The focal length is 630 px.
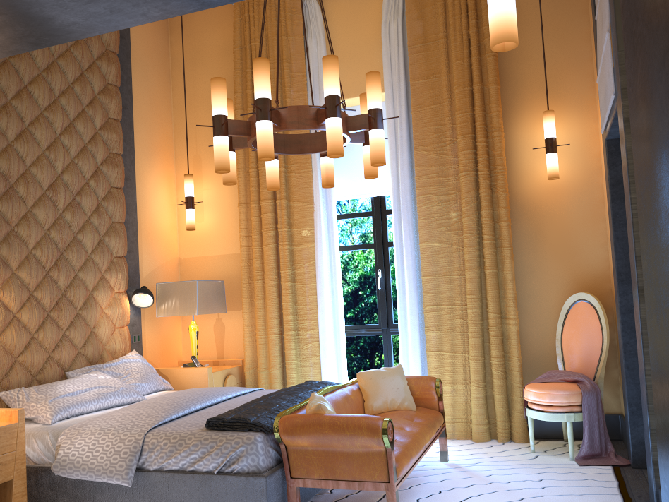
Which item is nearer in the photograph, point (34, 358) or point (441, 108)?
point (34, 358)

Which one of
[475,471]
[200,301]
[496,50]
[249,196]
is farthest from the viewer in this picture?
[249,196]

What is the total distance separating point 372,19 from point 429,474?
153 inches

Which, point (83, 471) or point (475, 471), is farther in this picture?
point (475, 471)

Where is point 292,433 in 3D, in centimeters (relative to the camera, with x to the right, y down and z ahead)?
(-21, 93, 317)

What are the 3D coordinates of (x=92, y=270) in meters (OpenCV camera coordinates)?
(-1.89, 0.15, 4.87)

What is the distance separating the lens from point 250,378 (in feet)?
18.6

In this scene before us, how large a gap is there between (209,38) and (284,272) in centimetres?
249

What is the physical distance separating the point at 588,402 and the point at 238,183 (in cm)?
346

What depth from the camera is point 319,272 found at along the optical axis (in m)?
5.52

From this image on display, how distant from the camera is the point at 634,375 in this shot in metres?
4.06

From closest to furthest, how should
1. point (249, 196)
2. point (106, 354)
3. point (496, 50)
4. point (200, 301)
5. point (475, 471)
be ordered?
point (496, 50), point (475, 471), point (106, 354), point (200, 301), point (249, 196)

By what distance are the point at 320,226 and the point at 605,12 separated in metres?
2.82

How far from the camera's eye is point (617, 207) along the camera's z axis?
4.15m

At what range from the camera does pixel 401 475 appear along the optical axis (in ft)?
10.4

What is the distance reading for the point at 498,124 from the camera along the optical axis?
198 inches

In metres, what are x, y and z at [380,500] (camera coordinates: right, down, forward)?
(0.27, 1.46, 3.63)

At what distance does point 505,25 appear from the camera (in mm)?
2003

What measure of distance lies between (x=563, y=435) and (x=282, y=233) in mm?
2849

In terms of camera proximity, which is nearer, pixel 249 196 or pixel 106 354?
pixel 106 354

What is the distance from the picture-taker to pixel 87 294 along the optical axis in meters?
4.81

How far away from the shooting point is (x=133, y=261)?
5.43 meters

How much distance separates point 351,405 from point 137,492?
1.40 metres
